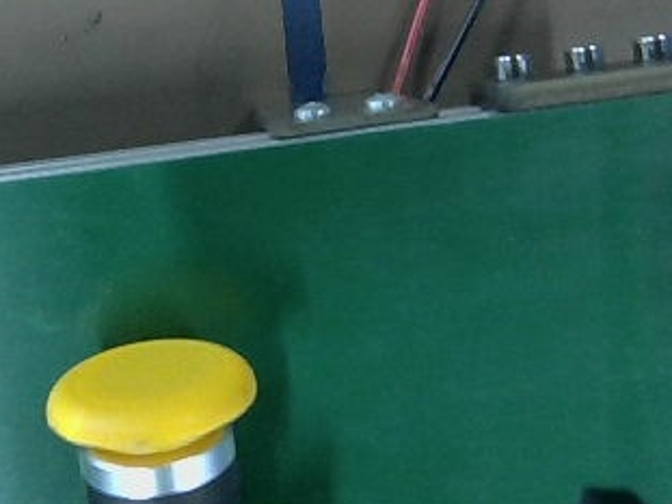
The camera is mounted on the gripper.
What's the end-to-end length of the yellow button near (152,396)? I need it in cm. Roughly is fine. Number only.

4

Tell me the distance from the viewpoint to the yellow button near (152,396). I need it in cm. Roughly is fine. Number only.

19

